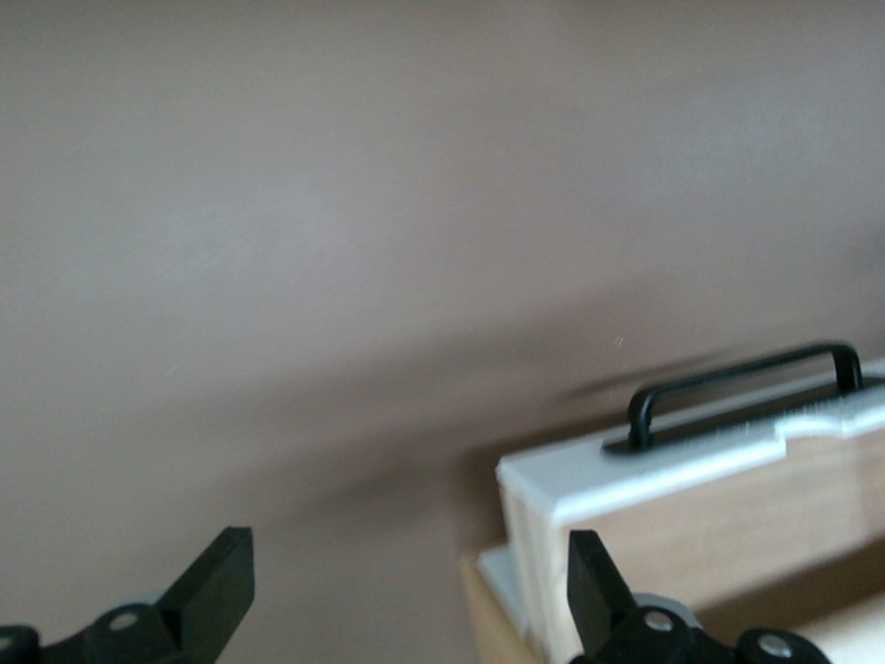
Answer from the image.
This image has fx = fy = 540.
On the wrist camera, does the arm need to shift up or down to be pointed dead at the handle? up
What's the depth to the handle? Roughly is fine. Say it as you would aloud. fourteen inches
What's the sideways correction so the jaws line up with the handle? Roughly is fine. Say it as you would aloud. eleven inches to the right
